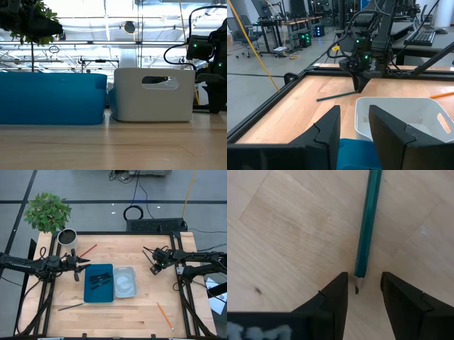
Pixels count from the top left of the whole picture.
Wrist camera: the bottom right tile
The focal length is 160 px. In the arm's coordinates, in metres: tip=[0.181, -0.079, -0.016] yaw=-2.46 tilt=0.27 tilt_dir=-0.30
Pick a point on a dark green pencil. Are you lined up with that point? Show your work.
Dark green pencil: pixel (368, 219)
Where the gripper would land: (364, 277)
Gap right in the image ≈ 0.001 m
Gap up in the image ≈ 0.038 m
Image right, in the arm's axes = (cos(yaw), sin(yaw)) = (cos(-2.46), sin(-2.46)) = (-0.777, -0.630)
Image up, in the arm's axes = (-sin(yaw), cos(yaw)) = (0.630, -0.777)
Move = gap right × image right + gap up × image up = 0.001 × (-0.777, -0.630) + 0.038 × (0.630, -0.777) = (0.023, -0.030) m
New position = tip + move = (0.181, -0.079) + (0.023, -0.030) = (0.204, -0.109) m
Length of the move = √(0.023² + (-0.030)²) = 0.038 m
Lined up (within 0.02 m)? 0.038 ≥ 0.02, so no
